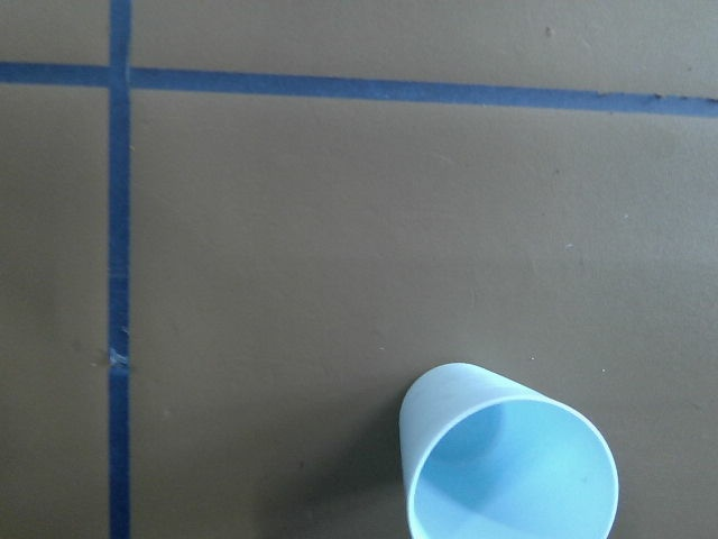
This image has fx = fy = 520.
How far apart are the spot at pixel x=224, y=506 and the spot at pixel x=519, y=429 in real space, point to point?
151 millimeters
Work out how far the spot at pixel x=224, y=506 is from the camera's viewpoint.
260 millimeters
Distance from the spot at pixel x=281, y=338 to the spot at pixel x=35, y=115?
153 millimeters
